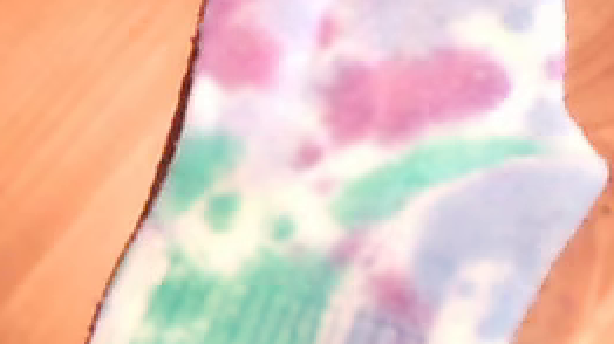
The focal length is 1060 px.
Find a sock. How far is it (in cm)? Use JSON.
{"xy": [380, 183], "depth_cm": 20.1}
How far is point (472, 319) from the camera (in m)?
0.179
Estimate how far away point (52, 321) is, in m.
0.199
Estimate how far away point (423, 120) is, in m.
0.207
